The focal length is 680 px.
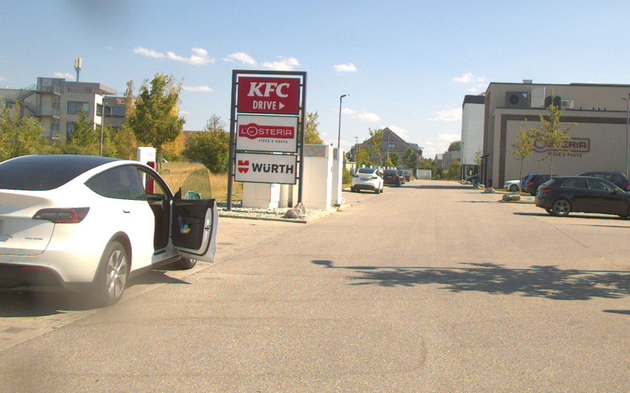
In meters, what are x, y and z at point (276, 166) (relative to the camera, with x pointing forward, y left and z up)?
(21.53, 1.22, 0.92)

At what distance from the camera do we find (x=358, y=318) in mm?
7163

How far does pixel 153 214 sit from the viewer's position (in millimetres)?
8933

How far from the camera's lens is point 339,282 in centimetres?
949

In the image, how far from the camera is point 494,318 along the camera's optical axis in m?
7.24

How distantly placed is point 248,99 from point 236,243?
840cm

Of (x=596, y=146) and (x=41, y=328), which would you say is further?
(x=596, y=146)

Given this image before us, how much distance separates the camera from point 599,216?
78.4 ft

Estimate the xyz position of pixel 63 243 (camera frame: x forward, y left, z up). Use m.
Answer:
(7.10, 2.58, -0.45)

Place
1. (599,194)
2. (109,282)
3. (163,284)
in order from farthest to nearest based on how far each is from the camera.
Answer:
(599,194) > (163,284) > (109,282)

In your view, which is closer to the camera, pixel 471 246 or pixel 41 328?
pixel 41 328

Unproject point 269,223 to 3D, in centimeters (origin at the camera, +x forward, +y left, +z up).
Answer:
(1909, 127, -71)

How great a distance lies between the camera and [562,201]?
23.9 meters

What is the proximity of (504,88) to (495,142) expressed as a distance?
245 inches

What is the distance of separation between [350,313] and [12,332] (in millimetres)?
3351

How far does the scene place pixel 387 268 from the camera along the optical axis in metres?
10.9

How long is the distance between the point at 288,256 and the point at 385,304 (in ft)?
14.3

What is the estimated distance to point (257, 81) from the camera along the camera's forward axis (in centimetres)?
2155

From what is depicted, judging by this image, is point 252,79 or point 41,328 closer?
point 41,328

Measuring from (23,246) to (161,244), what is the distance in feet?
10.2

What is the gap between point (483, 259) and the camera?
11.9 m

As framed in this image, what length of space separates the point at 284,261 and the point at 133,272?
3.64 meters

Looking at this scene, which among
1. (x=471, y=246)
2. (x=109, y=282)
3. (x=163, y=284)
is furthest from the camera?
(x=471, y=246)
